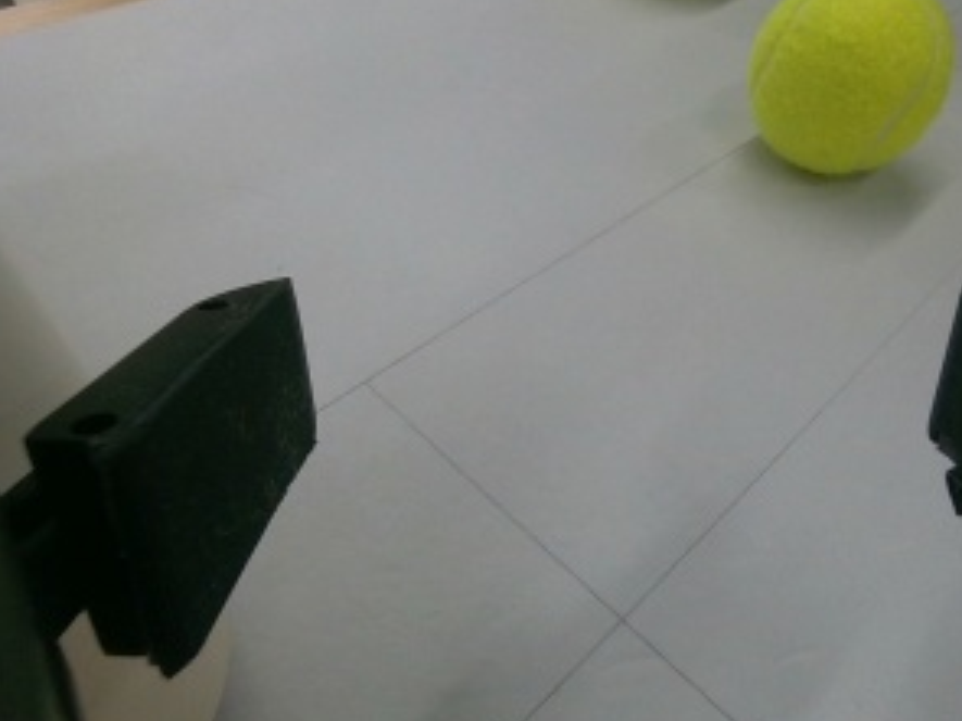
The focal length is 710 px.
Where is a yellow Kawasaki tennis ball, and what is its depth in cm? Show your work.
Position in the image: (852, 44)
Edges: (751, 79), (947, 79)
Apparent size = 947 - 751 = 196 px
True size ≈ 6.1 cm
Depth = focal length × true size / apparent size = 710 × 6.1 / 196 = 22.1 cm
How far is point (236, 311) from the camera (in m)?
0.084
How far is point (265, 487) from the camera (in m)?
0.084
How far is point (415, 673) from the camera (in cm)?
13.1
